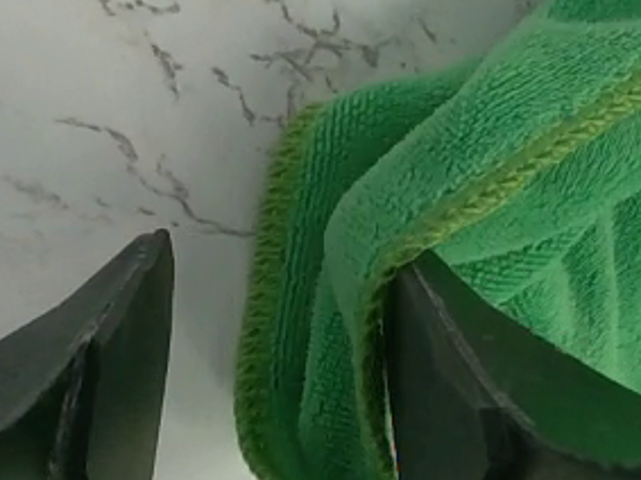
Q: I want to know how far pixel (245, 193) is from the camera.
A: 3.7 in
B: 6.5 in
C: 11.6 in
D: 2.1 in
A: B
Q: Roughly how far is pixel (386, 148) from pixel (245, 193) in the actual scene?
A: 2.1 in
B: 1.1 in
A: B
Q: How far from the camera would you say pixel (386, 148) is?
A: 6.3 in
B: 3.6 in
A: A
